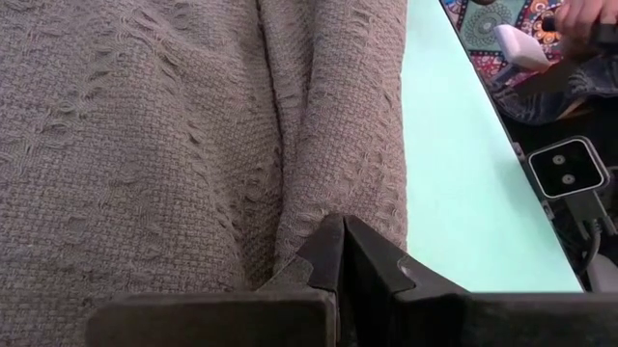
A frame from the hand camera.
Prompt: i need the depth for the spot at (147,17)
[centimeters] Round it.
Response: 14 centimeters

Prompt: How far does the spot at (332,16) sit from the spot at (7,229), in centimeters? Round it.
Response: 14 centimeters

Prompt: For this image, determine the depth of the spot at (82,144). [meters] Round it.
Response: 0.12 meters

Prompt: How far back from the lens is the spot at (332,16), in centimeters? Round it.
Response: 14 centimeters

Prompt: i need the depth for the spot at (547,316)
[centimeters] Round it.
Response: 4 centimeters

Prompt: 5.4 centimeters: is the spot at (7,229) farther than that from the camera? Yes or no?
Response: yes

